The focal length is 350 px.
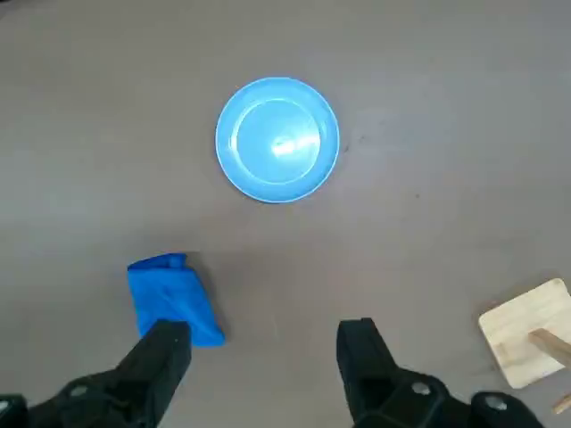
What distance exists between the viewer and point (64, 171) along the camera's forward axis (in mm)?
580

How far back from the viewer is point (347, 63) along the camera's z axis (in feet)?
1.828

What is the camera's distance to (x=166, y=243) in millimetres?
595

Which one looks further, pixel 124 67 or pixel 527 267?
pixel 527 267

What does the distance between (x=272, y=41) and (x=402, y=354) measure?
1.914 ft

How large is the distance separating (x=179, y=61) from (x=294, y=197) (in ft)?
0.948

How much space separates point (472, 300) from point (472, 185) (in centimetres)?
20.5

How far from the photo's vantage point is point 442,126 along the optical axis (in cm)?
56.9

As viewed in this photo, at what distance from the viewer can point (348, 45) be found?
55.4cm

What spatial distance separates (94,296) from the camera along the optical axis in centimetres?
60.9

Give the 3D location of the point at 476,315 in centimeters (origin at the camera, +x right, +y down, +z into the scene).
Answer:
(33.6, 17.4, 61.0)

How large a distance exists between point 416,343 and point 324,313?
6.93 inches

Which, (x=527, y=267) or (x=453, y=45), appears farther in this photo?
(x=527, y=267)

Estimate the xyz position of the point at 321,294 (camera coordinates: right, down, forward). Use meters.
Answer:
(0.059, 0.135, 0.606)

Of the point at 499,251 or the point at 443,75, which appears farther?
the point at 499,251

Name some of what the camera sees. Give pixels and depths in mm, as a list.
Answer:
- plastic plate (278, 139): 566 mm
- blue cloth (169, 299): 572 mm

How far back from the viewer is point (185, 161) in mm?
577

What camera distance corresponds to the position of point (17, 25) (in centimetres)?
55.0
